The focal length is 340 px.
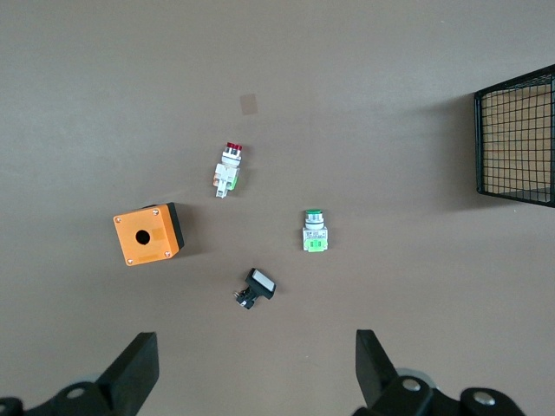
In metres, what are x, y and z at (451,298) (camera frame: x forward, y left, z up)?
(0.566, -0.290, -0.147)

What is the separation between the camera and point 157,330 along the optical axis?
58.3 cm

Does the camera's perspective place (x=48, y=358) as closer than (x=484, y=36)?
No

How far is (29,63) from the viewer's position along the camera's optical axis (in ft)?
1.674

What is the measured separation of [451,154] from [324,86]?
0.742ft

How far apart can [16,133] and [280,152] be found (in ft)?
1.375

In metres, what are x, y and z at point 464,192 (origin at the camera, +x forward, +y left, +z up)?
(0.536, -0.296, 0.030)

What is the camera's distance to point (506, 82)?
0.439 m

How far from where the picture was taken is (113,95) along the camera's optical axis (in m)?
0.517

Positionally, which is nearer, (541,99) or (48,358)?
(541,99)

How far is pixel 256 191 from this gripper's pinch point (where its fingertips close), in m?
0.389

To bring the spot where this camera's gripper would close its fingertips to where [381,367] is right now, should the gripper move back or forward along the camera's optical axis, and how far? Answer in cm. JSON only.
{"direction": "back", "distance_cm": 4.8}

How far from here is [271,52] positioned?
50.4cm

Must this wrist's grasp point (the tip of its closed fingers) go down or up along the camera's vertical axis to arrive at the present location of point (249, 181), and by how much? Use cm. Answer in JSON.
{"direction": "up", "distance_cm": 11.0}

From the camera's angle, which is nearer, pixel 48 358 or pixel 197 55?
pixel 197 55

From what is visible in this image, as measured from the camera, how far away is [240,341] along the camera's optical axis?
58.5cm

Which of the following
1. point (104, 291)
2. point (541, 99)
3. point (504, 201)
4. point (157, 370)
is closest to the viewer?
point (157, 370)

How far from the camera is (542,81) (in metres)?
0.459

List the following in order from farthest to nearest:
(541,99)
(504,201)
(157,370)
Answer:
(504,201), (541,99), (157,370)

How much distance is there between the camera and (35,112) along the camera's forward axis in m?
0.523

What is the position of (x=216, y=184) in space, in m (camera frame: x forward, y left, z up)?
(0.509, 0.097, 0.042)

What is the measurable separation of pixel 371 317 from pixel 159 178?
1.391 ft

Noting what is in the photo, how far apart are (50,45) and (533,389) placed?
38.69 inches

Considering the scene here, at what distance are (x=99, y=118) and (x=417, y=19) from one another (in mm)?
507

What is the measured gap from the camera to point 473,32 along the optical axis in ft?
1.626

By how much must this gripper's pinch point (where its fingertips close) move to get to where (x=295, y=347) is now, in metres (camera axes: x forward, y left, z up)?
(0.421, -0.037, -0.174)

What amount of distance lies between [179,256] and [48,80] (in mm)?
341
